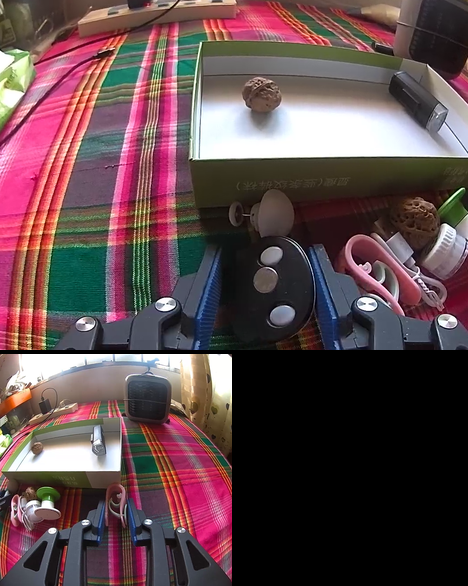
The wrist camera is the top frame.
camera range to the black light seen at 418,101 (cm): 21
distance the power strip seen at 158,14 to the white cap seen at 445,250 (cm): 43
the walnut seen at 261,94 width estimate (cm): 3
the white suction knob seen at 272,212 camera range (cm): 12
